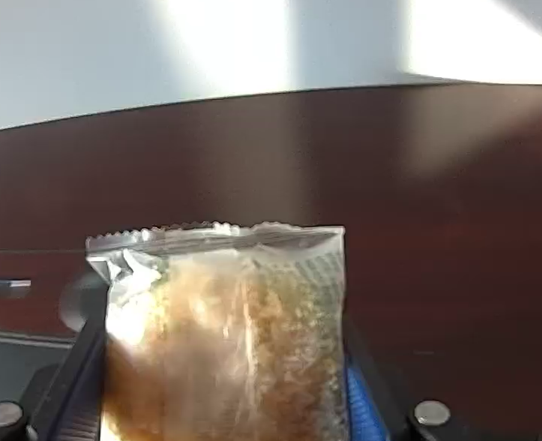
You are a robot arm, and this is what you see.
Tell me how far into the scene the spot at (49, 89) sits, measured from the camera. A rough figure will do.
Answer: ~415 mm
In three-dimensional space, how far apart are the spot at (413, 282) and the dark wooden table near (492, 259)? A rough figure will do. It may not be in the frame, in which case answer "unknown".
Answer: ~54 mm
